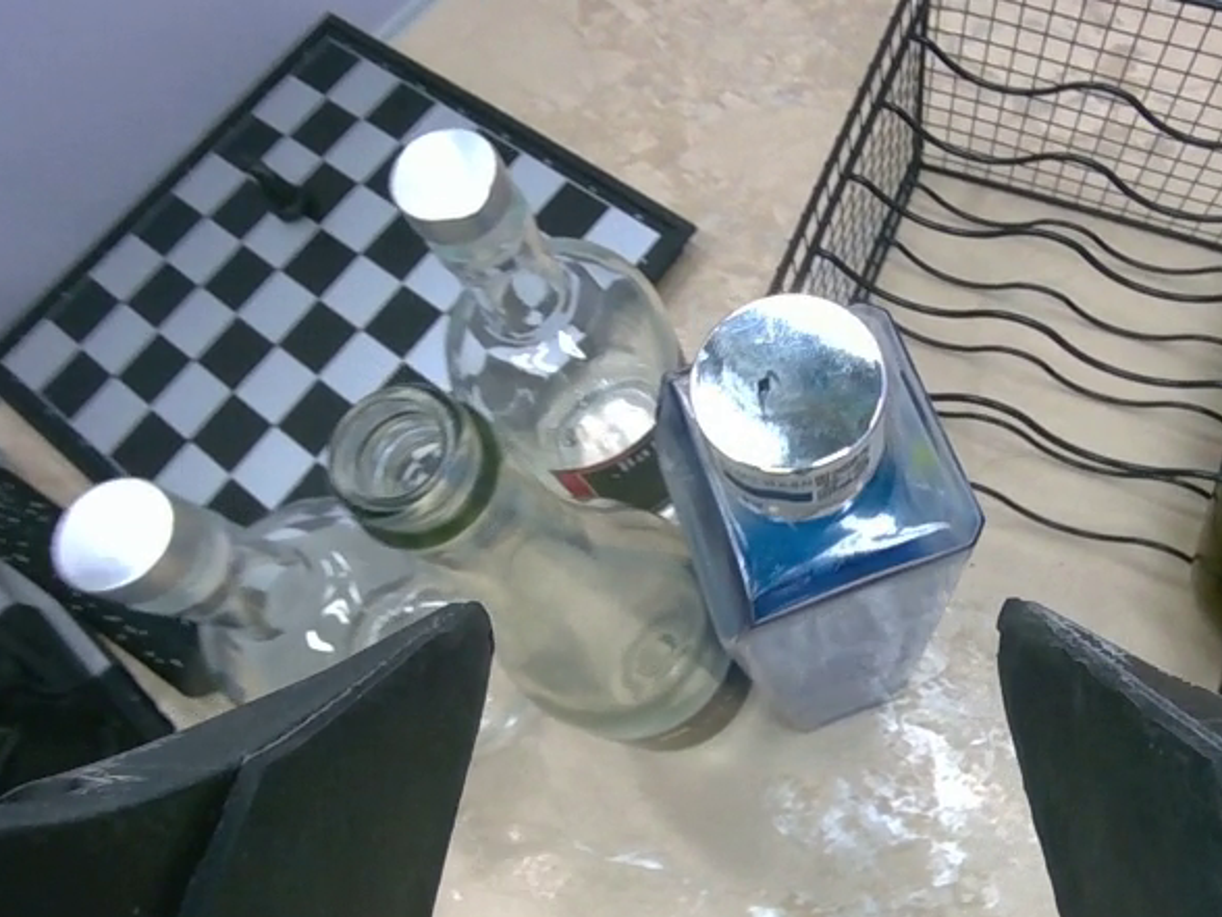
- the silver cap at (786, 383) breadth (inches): 1.3
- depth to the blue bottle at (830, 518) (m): 0.177
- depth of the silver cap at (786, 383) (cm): 15.2
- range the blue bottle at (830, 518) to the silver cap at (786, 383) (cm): 3.5
